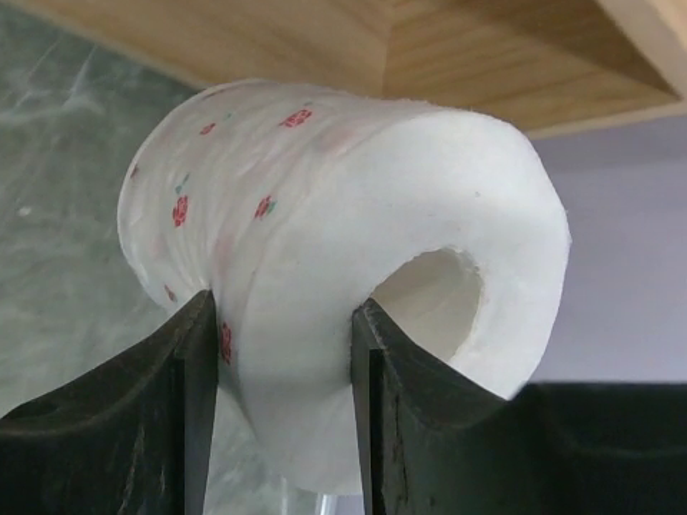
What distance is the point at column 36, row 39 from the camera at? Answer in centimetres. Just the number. 31.3
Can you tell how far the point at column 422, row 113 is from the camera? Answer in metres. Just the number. 0.125
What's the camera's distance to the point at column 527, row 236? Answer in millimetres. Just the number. 150
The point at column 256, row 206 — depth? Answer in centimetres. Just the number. 12.7
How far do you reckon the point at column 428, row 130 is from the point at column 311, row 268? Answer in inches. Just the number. 1.6
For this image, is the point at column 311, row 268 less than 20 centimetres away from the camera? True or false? True.
